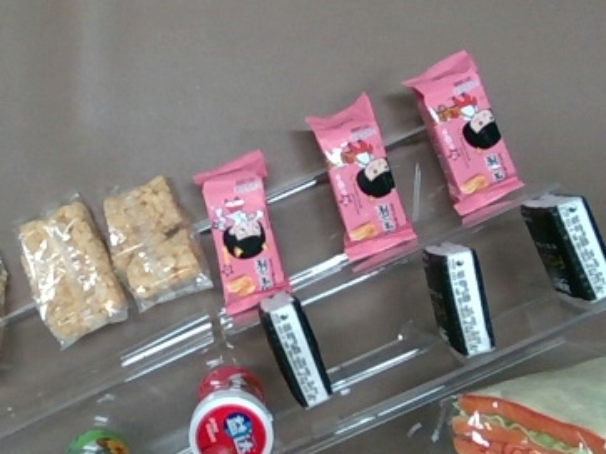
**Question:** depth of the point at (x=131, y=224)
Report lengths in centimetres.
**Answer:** Approx. 52.7 cm.

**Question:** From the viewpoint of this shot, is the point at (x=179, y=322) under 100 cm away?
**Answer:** Yep.

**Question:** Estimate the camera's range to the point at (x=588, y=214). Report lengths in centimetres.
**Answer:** Approx. 47.2 cm.

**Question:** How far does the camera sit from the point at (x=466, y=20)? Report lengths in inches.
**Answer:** Approx. 23.8 in.

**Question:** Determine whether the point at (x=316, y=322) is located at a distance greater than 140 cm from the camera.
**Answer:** Nope.

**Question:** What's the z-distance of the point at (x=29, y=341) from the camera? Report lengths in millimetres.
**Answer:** Approx. 547 mm.

